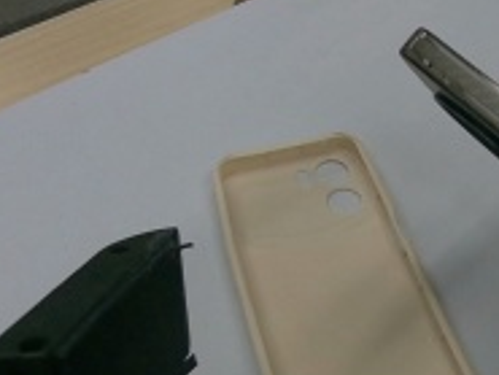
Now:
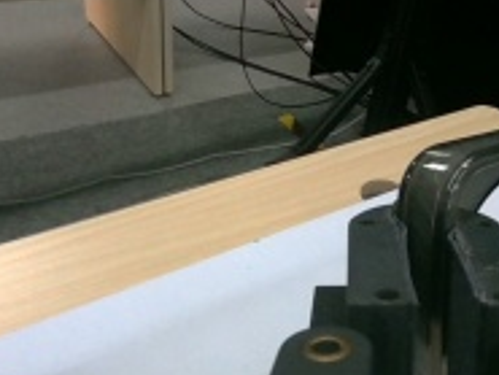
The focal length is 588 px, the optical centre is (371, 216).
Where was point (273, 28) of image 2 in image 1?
out of view
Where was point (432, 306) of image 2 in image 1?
moved
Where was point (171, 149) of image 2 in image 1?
hidden
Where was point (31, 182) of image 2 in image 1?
out of view
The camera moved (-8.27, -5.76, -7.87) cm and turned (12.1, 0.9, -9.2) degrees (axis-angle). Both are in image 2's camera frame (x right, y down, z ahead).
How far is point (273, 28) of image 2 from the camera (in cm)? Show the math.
Match in image 1: out of view, so can't triangulate
Estimated depth: about 222.5 cm
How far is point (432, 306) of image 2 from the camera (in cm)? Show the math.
Match in image 1: it moved, so can't triangulate
Estimated depth: about 10.1 cm
